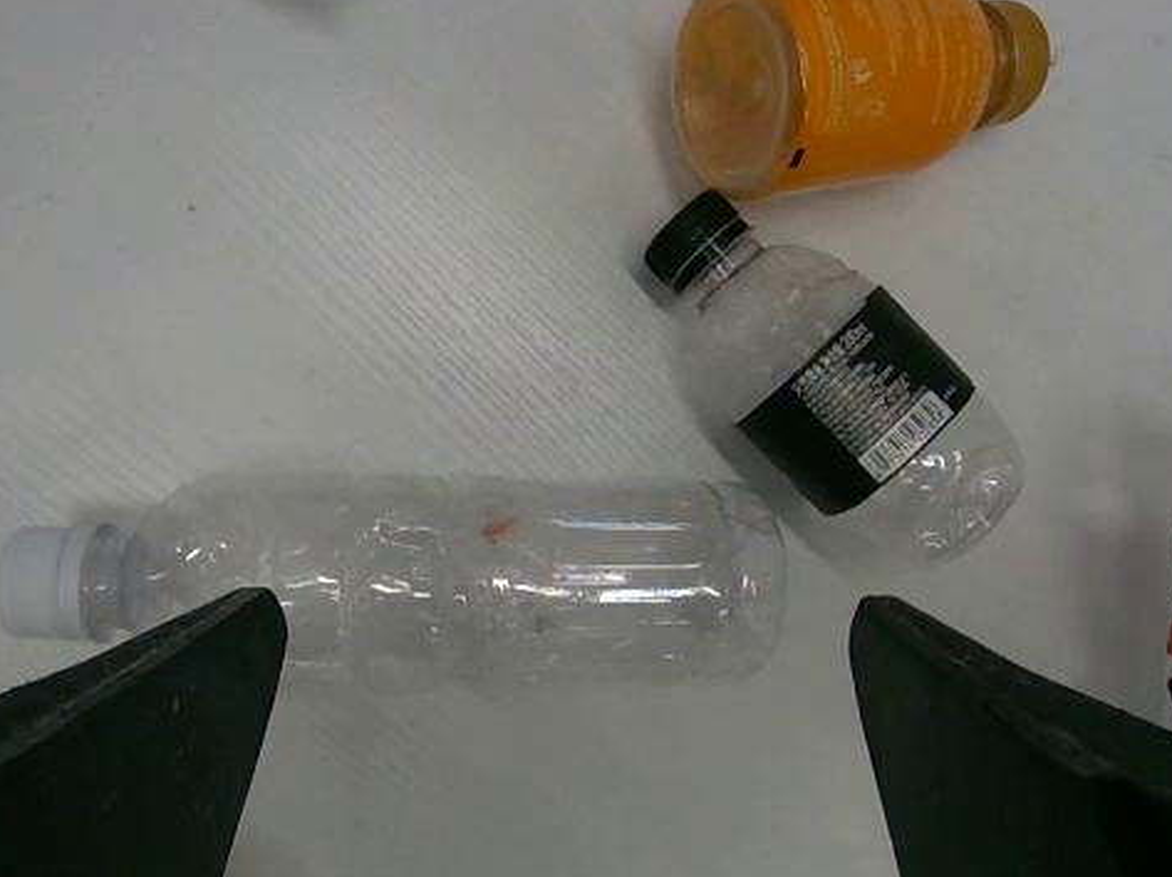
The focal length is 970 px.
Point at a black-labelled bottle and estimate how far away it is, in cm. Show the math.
Pixel: (806, 357)
Opposite edges: (657, 236), (996, 522)
Apparent size = sqrt((996 - 657)^2 + (522 - 236)^2) = 444 px
Actual size ≈ 13.4 cm
Distance = focal length * actual size / apparent size = 970 * 13.4 / 444 = 29.3 cm
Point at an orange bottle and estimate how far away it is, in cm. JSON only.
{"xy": [836, 73], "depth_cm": 25.4}
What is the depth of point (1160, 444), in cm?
37.1
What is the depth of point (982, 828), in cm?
9.9
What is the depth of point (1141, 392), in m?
0.37
